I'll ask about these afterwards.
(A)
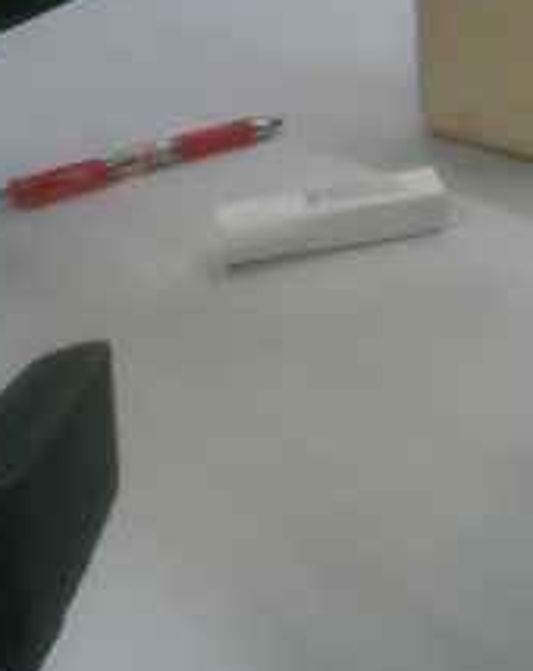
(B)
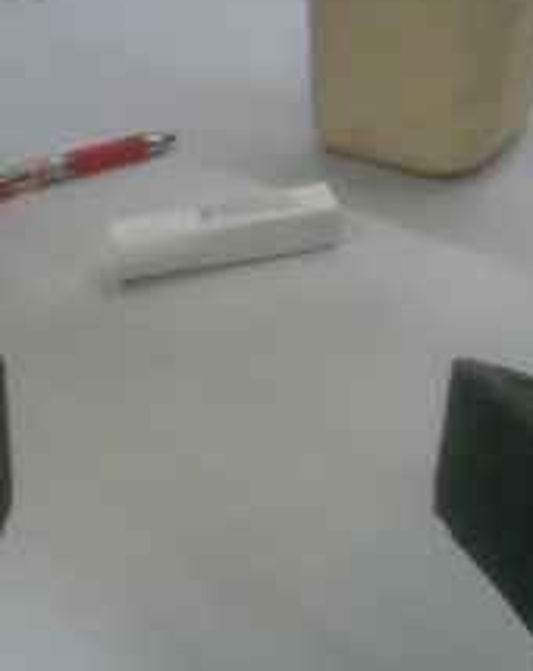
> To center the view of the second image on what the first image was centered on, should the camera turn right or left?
left
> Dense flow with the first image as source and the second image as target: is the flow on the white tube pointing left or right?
left
